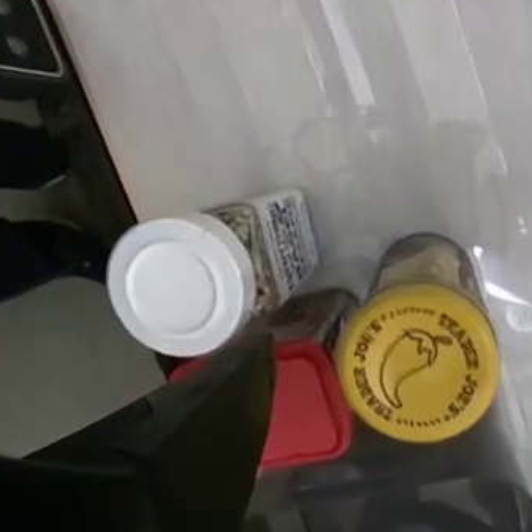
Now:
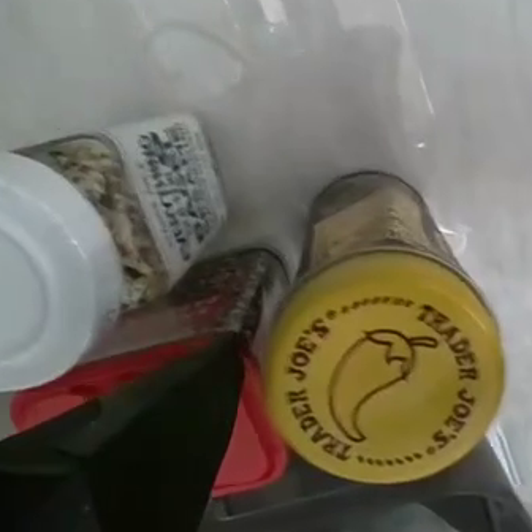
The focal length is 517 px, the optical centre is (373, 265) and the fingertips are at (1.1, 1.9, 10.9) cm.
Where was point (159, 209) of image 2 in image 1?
[277, 253]
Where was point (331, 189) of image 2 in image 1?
[396, 245]
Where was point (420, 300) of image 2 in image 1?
[440, 311]
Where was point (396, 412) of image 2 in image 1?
[424, 388]
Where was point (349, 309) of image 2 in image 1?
[394, 314]
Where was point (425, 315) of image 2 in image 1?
[443, 321]
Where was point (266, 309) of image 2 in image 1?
[343, 326]
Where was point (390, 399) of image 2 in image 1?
[420, 378]
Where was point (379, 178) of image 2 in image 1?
[432, 238]
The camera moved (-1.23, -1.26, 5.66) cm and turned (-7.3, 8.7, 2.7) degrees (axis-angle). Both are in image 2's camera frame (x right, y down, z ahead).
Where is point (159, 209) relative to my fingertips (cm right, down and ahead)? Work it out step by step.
In image 1: (277, 253)
Lens distortion: small
Corrected for the turn = (277, 253) rotated by (7.3, -8.7, -2.7) degrees = (189, 191)
Shift in x = 189 - 159 = 30 px
Pixels from centre = 189 - 373 = -184 px
Depth = (focal length * move right - pixels from centre * move ahead) / shift = (517 * (-1.23) - (-184) * 5.66) / 30 = (-635.91 - (-1041.44)) / 30 = 405.53 / 30 = 13.5 cm
Right of the camera = (x - centre x) * depth / focal length = (159 - 373) * 13.5 / 517 = -5.6 cm
Down from the camera = (y - centre y) * depth / focal length = (209 - 265) * 13.5 / 517 = -1.5 cm
Offset = (right, down, depth) - fingertips = (-5.6, -1.5, 13.5) - (1.1, 1.9, 10.9) = (-6.7, -3.4, 2.6) cm
Between the fingers? no
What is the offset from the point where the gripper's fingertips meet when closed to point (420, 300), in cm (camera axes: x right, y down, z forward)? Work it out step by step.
In image 1: (440, 311)
Lens distortion: small
Corrected for the turn = (440, 311) rotated by (7.3, -8.7, -2.7) degrees = (361, 243)
Shift in x = 361 - 420 = -59 px
Pixels from centre = 361 - 373 = -12 px
Depth = (focal length * move right - pixels from centre * move ahead) / shift = (517 * (-1.23) - (-12) * 5.66) / (-59) = (-635.91 - (-67.92)) / (-59) = -567.99 / (-59) = 9.6 cm
Right of the camera = (x - centre x) * depth / focal length = (420 - 373) * 9.6 / 517 = 0.9 cm
Down from the camera = (y - centre y) * depth / focal length = (300 - 265) * 9.6 / 517 = 0.6 cm
Offset = (right, down, depth) - fingertips = (0.9, 0.6, 9.6) - (1.1, 1.9, 10.9) = (-0.2, -1.3, -1.3) cm
Between the fingers? maybe
